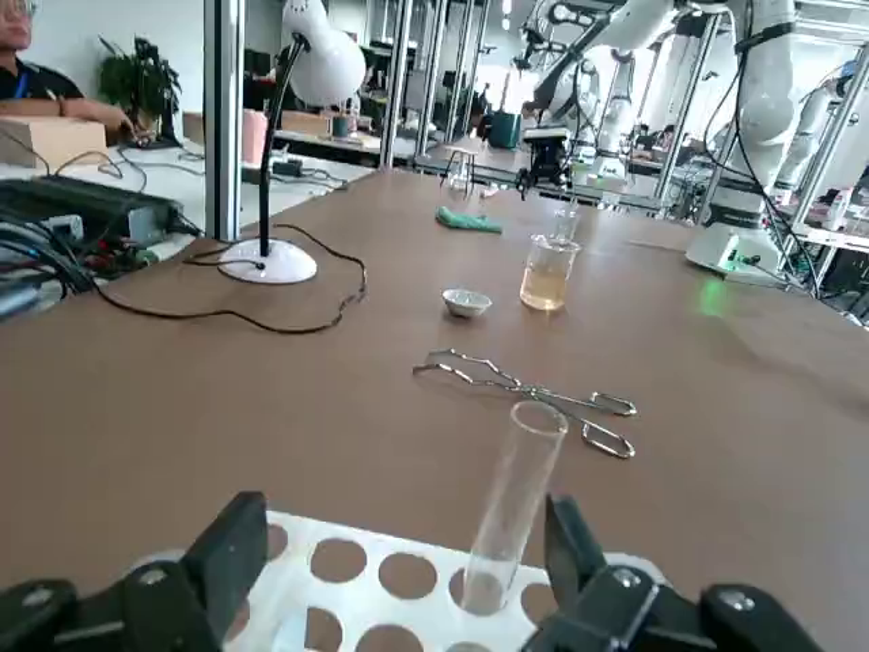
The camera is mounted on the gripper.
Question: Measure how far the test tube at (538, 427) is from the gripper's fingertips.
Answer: 4.6 cm

